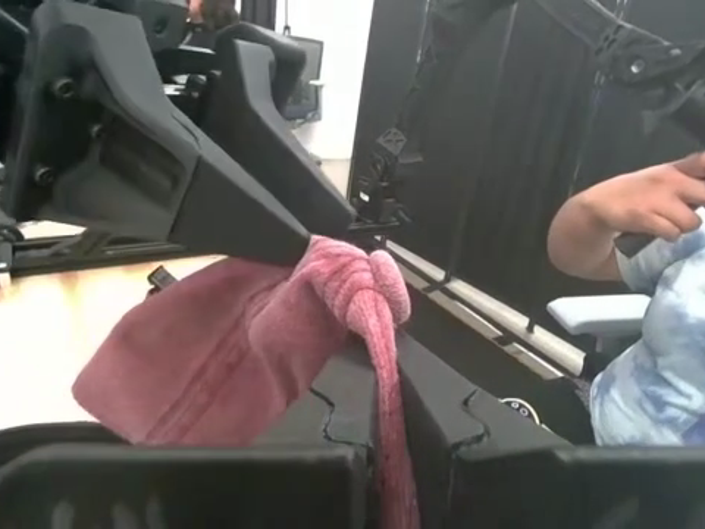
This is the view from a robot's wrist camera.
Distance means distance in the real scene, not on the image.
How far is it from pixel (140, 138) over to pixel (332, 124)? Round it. That's roughly 378 cm.
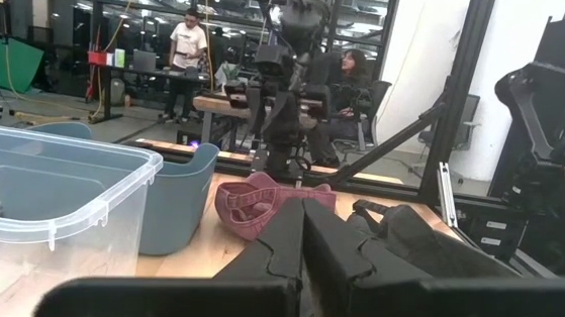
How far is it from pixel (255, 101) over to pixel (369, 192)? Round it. That's roughly 39 cm.
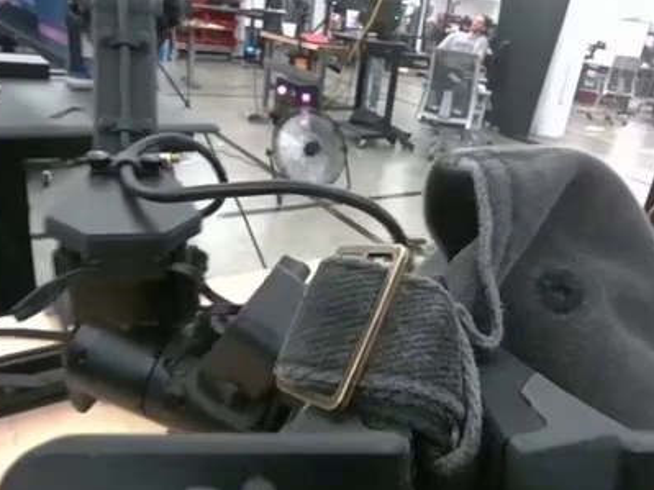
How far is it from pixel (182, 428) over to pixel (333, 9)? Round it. That's roughly 518 cm.
